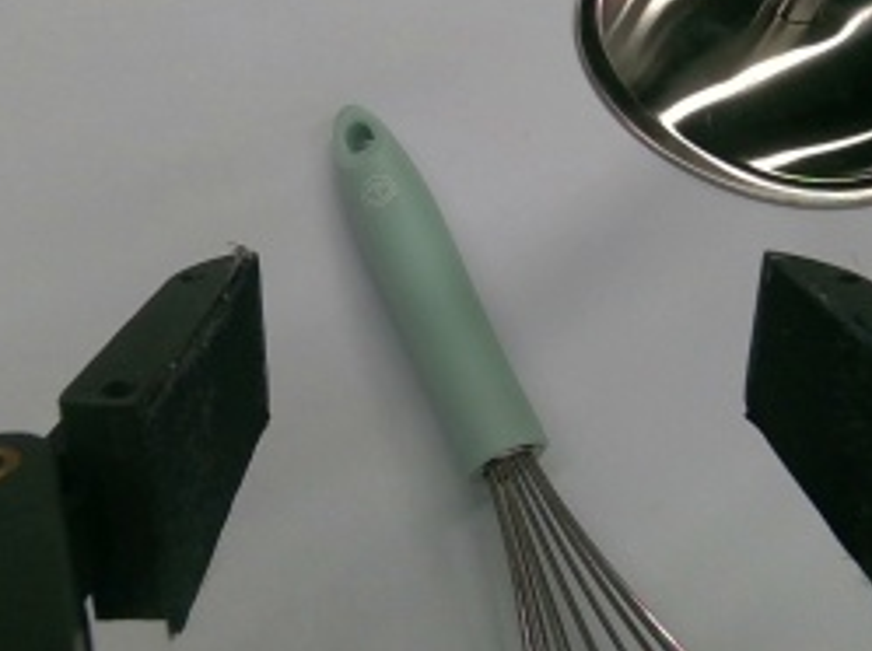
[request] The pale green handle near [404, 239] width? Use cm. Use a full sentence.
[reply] Measured across, the pale green handle near [404, 239] comes to 2.2 cm.
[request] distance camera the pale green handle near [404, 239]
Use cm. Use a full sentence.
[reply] In this image, the depth of the pale green handle near [404, 239] is roughly 20.8 cm.
